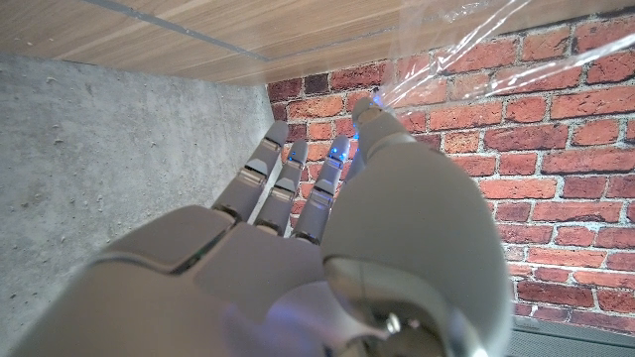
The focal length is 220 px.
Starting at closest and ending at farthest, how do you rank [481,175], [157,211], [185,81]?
[157,211]
[185,81]
[481,175]

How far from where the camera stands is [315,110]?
74.3 centimetres

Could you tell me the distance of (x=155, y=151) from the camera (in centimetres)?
48.7

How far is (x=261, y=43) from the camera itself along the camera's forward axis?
1.284 feet

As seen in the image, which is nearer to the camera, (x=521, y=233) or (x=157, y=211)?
(x=157, y=211)

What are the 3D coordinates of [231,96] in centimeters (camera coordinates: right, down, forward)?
(-29.1, -26.8, 71.7)

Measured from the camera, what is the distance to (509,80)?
1.882 feet

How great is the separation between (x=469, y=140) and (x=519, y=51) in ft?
0.719

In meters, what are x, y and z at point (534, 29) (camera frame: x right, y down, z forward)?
(0.514, -0.351, 0.534)

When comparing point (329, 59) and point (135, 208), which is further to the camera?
point (329, 59)

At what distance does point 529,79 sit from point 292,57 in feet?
1.960

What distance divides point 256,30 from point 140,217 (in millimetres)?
410

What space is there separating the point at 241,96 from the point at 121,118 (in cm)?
38.8

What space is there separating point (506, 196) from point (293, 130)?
27.32 inches

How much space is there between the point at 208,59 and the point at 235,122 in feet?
0.998

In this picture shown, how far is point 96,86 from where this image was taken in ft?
1.284

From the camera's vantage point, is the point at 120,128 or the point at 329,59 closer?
the point at 120,128

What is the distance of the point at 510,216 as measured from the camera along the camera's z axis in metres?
0.668

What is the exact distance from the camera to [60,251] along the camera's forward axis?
0.346 meters

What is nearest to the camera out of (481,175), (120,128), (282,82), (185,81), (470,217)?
(470,217)

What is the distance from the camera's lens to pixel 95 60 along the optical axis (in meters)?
0.363

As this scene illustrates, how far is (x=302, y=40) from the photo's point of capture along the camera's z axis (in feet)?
1.326

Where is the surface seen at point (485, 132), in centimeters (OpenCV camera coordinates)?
(46.0, -13.9, 61.9)
